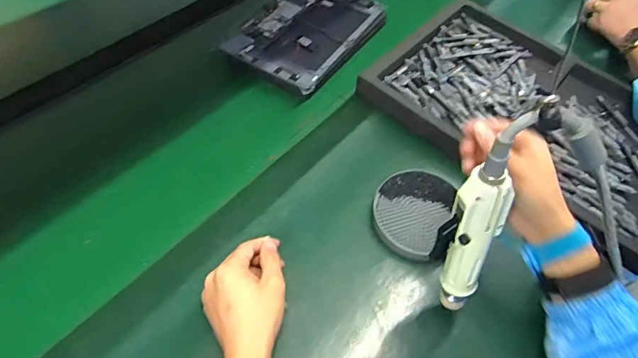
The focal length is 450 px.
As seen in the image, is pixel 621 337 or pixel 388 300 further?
pixel 388 300

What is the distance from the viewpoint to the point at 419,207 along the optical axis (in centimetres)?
53.3

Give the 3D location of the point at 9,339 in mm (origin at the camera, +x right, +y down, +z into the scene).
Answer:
(-293, 153, 470)

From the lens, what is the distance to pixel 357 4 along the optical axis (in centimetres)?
75.5

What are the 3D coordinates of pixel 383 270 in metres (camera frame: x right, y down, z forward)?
(0.071, 0.100, 0.489)

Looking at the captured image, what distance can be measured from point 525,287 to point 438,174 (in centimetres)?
16.2

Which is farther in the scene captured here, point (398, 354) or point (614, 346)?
point (398, 354)

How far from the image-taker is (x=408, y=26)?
1143 millimetres

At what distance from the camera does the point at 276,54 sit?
67.3 cm

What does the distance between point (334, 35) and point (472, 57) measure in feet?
0.72

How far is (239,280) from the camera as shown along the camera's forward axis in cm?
41.9

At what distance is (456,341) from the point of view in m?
0.45

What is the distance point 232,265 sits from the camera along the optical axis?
42.7 cm

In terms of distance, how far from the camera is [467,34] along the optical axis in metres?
0.70

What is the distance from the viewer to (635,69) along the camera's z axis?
0.66m

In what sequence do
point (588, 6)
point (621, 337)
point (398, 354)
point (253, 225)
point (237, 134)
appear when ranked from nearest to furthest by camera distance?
point (621, 337) → point (398, 354) → point (253, 225) → point (237, 134) → point (588, 6)

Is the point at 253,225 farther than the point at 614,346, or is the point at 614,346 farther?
the point at 253,225

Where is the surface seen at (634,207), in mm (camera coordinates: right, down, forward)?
(396, 36, 527)

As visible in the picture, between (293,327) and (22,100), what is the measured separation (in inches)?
19.84

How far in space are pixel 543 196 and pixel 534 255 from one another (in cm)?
5.8

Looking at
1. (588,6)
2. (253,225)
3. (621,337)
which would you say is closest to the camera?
(621,337)

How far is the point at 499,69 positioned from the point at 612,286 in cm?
38.8

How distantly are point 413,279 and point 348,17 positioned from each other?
1.497 feet
